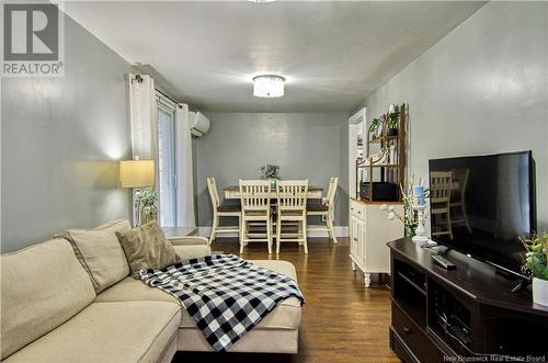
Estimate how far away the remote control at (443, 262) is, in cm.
175.4
